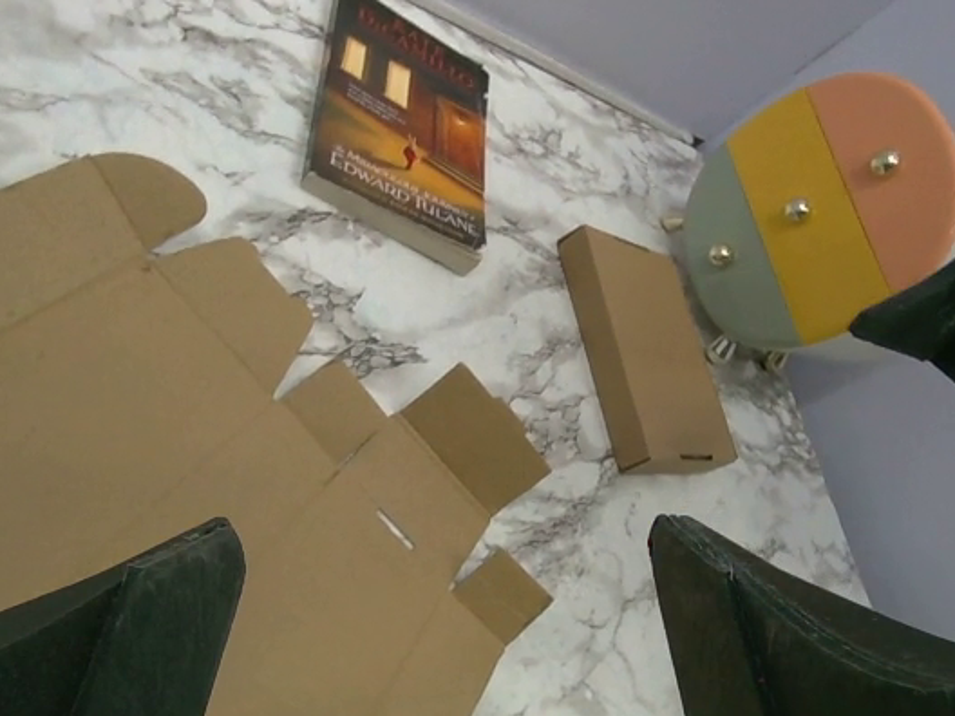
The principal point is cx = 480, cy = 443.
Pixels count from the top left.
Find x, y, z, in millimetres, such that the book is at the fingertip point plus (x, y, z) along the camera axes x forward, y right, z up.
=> (322, -50, 211)
